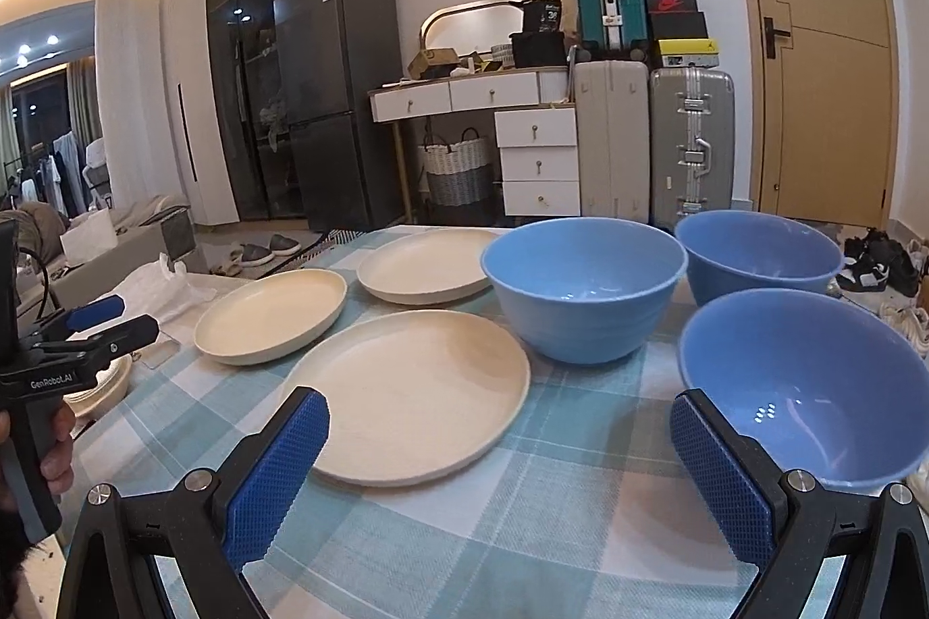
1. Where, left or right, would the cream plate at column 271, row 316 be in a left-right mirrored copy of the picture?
Right
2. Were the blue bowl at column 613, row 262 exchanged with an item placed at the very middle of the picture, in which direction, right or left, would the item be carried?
Right
